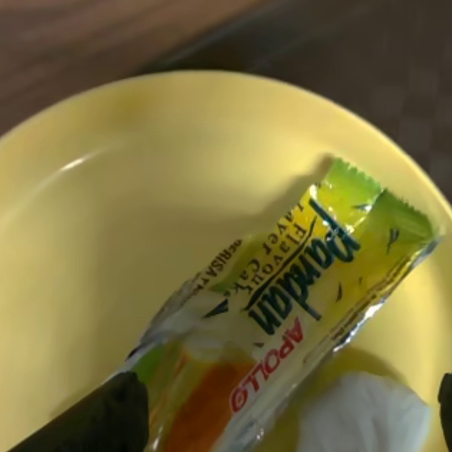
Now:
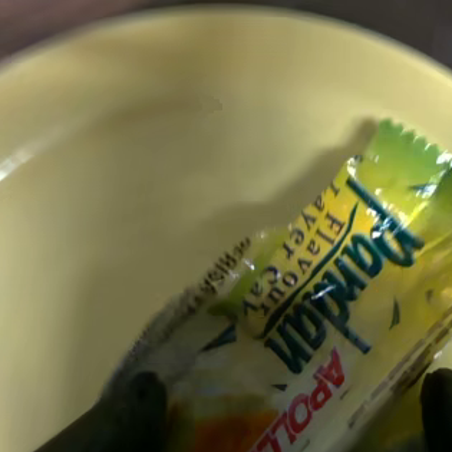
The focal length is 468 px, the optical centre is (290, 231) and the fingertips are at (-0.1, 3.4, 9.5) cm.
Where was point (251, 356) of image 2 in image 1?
[238, 322]
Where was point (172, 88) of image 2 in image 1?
[184, 123]
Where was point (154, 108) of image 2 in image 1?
[171, 136]
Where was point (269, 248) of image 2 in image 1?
[253, 247]
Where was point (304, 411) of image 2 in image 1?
[275, 359]
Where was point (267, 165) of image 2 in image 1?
[255, 183]
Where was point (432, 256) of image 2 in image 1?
[366, 254]
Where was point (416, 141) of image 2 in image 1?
[358, 174]
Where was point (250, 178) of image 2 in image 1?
[243, 192]
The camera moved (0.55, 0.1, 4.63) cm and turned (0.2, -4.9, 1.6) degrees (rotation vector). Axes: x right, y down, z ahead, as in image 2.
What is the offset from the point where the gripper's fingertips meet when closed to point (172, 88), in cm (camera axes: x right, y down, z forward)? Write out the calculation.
Match in image 1: (184, 123)
Lens distortion: small
Corrected for the turn = (184, 123) rotated by (-0.2, 4.9, -1.6) degrees = (223, 129)
Parallax in x = 223 − 172 = 51 px
Pixels from centre = 223 − 290 = -67 px
Depth = (focal length × move right − pixels from centre × move ahead) / parallax = (468 × 0.55 − (-67) × 4.63) / 51 = (257.4 − (-310.21)) / 51 = 567.61 / 51 = 11.1 cm
Right of the camera = (x − centre x) × depth / focal length = (172 − 290) × 11.1 / 468 = -2.8 cm
Down from the camera = (y − centre y) × depth / focal length = (88 − 231) × 11.1 / 468 = -3.4 cm
From the fingertips = (right, down, depth) − fingertips = (-2.8, -3.4, 11.1) − (-0.1, 3.4, 9.5) = (-2.7, -6.8, 1.6) cm
Between the fingers? no
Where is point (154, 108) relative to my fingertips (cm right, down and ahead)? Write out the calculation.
Match in image 1: (171, 136)
Lens distortion: small
Corrected for the turn = (171, 136) rotated by (-0.2, 4.9, -1.6) degrees = (210, 142)
Parallax in x = 210 − 154 = 56 px
Pixels from centre = 210 − 290 = -80 px
Depth = (focal length × move right − pixels from centre × move ahead) / parallax = (468 × 0.55 − (-80) × 4.63) / 56 = (257.4 − (-370.4)) / 56 = 627.8 / 56 = 11.2 cm
Right of the camera = (x − centre x) × depth / focal length = (154 − 290) × 11.2 / 468 = -3.3 cm
Down from the camera = (y − centre y) × depth / focal length = (108 − 231) × 11.2 / 468 = -2.9 cm
From the fingertips = (right, down, depth) − fingertips = (-3.3, -2.9, 11.2) − (-0.1, 3.4, 9.5) = (-3.2, -6.3, 1.7) cm
Between the fingers? no
